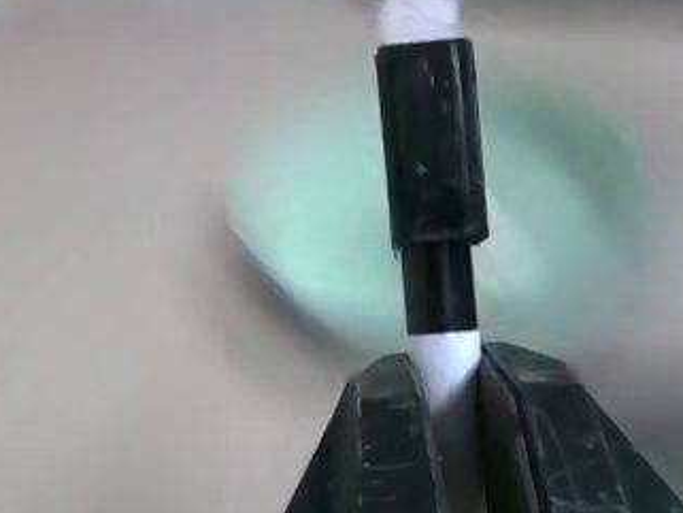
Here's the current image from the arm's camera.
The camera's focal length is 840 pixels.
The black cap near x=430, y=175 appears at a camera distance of 95 millimetres.
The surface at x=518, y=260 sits 360 millimetres from the camera.
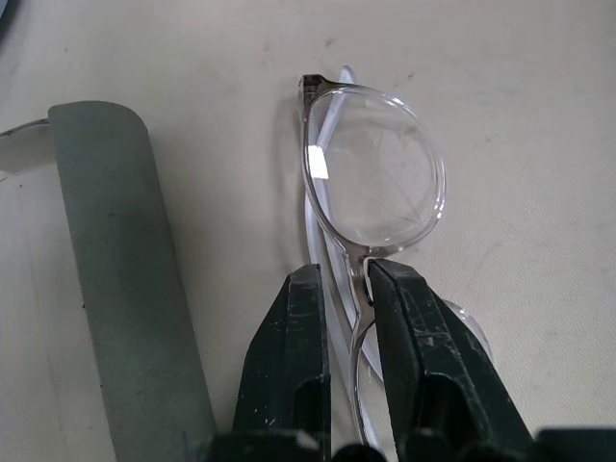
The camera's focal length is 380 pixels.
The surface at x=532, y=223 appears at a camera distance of 121 millimetres.
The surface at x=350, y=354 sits 105 millimetres from the camera.
